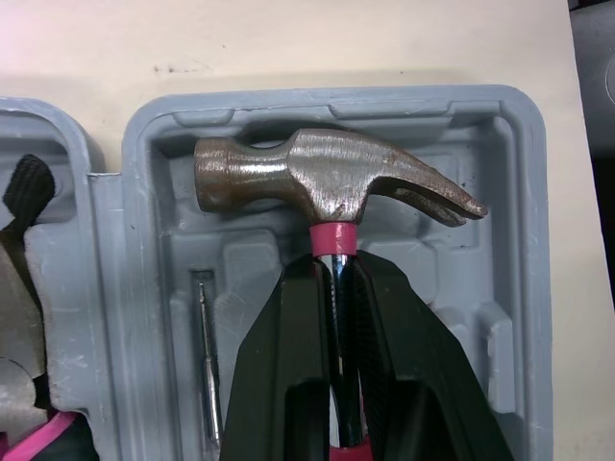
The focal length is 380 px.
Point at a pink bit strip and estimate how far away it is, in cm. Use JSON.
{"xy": [332, 237], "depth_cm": 9.4}
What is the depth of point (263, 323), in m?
0.073
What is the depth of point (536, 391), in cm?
11.9
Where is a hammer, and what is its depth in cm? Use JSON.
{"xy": [325, 172], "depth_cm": 9.3}
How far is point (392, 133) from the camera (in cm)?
11.6
